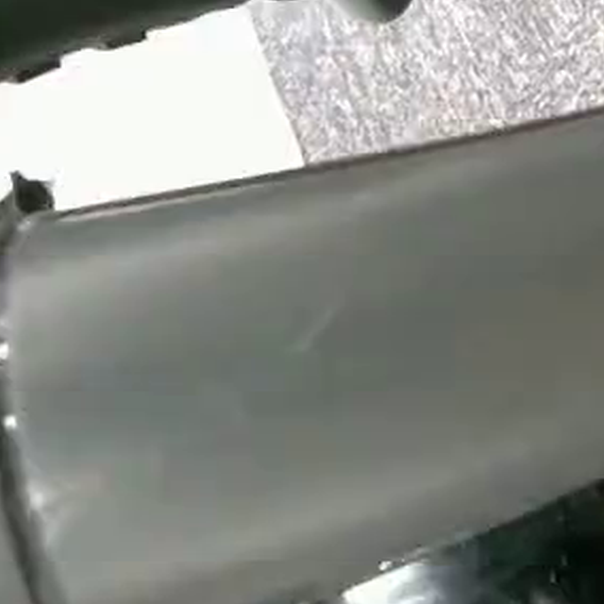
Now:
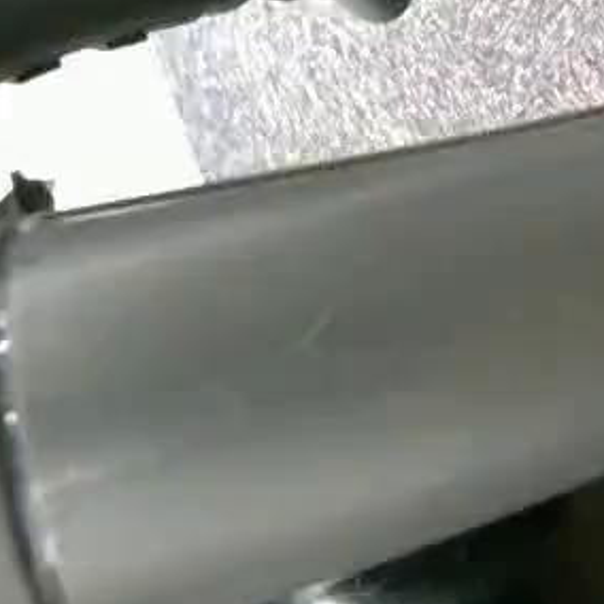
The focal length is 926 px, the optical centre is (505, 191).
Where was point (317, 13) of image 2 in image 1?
out of view
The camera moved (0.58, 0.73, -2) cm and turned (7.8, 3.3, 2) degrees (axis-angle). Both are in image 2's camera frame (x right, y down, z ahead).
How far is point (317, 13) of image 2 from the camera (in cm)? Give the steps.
Match in image 1: out of view, so can't triangulate
Estimated depth ≈ 106.6 cm
